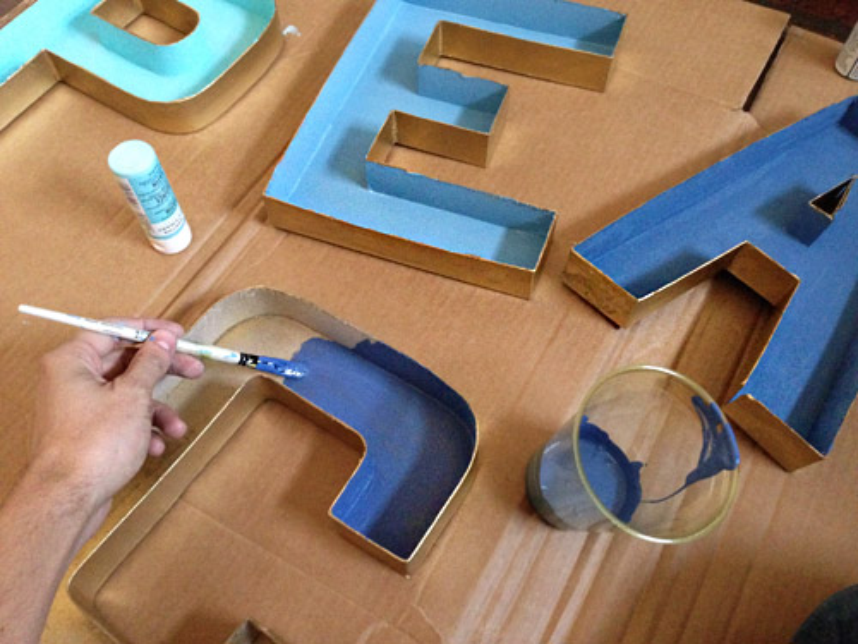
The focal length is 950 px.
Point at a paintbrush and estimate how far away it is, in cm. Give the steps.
Pixel: (179, 346)
Endpoints: (18, 308), (306, 373)
Size in the image = sqrt((306 - 18)**2 + (373 - 308)**2) = 295 px
Actual size ~ 17.5 cm
Distance = focal length * actual size / size in the image = 950 * 17.5 / 295 = 56.4 cm
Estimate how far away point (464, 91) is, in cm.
67.0
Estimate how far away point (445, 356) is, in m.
0.578
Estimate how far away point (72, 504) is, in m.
0.475
